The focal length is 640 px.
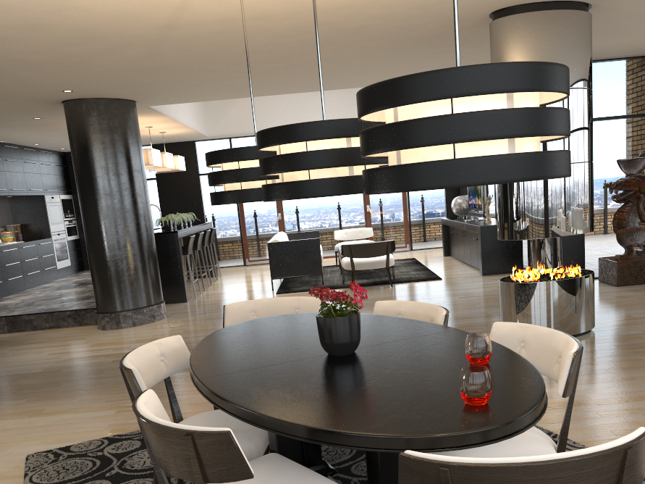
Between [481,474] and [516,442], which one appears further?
[516,442]

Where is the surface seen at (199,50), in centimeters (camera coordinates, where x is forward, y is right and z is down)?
(582, -107, -165)

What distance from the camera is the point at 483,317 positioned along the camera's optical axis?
6625 millimetres

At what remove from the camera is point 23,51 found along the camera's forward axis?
209 inches

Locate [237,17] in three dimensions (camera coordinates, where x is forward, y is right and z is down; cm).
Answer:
(491, -62, -162)

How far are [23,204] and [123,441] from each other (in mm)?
9883

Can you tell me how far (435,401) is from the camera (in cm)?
193

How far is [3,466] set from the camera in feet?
12.2

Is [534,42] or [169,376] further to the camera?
[534,42]

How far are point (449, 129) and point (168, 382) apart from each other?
215cm

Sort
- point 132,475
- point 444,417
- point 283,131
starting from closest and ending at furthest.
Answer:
point 444,417
point 283,131
point 132,475

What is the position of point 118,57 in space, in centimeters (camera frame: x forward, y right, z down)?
(582, -178, -159)

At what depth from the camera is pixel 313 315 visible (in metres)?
3.53

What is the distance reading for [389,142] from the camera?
155cm

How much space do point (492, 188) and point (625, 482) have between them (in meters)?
10.5

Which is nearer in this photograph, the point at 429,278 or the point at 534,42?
the point at 534,42

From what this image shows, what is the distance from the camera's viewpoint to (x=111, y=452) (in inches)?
147

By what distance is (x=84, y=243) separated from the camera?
45.9 feet

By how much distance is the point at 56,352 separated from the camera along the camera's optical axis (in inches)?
269

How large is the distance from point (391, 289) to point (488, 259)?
1613 millimetres

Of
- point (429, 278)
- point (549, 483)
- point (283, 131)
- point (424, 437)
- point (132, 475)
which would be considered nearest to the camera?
point (549, 483)

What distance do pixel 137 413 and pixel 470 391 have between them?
1044mm

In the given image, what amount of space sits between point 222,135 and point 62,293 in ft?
15.8
